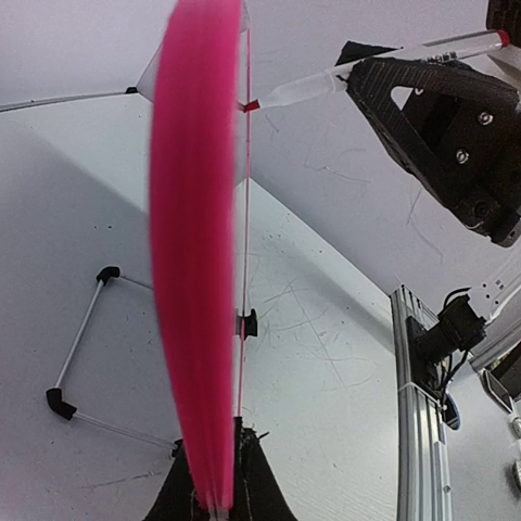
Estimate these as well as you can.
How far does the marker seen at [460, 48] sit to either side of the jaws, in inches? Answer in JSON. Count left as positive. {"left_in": -4.2}
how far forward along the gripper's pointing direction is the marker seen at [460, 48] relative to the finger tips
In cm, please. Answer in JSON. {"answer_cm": 8.9}
